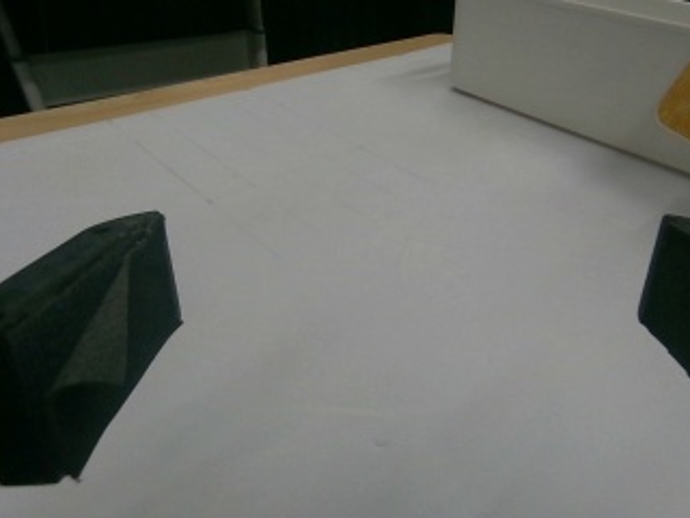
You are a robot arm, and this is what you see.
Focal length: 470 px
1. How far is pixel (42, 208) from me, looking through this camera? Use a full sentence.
The distance from the camera to pixel (42, 208) is 11.0 in.
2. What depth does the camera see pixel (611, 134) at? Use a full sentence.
Pixel (611, 134) is at a depth of 13.6 in.
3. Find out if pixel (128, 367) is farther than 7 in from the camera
No
